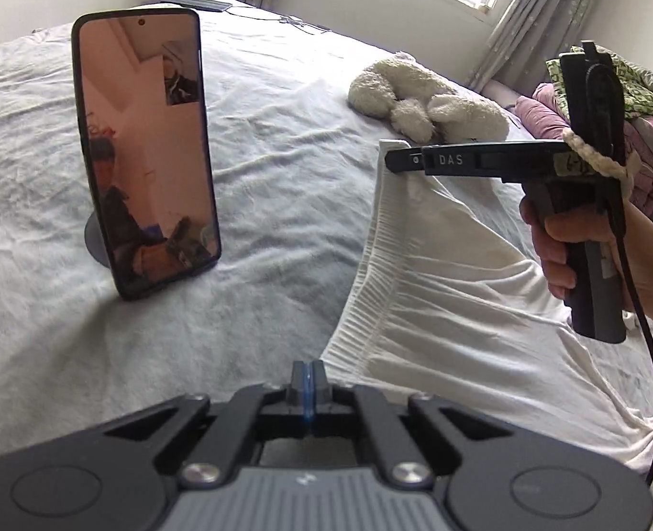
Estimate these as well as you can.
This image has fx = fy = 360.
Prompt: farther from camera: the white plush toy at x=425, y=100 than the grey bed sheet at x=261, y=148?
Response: yes

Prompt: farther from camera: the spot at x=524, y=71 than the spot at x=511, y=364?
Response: yes

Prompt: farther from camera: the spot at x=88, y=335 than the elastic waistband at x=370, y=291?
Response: no

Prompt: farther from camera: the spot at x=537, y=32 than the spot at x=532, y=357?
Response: yes

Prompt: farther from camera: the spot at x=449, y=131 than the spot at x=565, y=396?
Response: yes

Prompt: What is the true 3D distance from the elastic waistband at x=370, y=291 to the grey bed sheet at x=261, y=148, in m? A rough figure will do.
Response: 0.19 m

